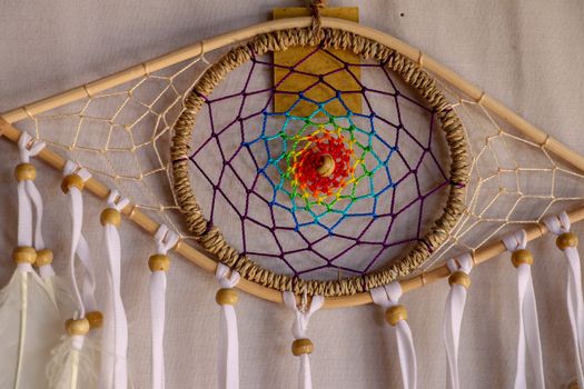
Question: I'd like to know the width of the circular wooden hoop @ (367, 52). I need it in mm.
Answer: Looks like 172 mm.

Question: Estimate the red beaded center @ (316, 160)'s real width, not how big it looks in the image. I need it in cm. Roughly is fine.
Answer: Around 4 cm across.

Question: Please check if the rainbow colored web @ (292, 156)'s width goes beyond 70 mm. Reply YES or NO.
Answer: YES.

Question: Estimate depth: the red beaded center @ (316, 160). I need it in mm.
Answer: Close to 679 mm.

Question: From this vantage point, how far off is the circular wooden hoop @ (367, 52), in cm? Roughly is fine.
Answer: 69 cm or so.

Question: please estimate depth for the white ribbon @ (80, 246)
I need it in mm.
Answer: About 669 mm.

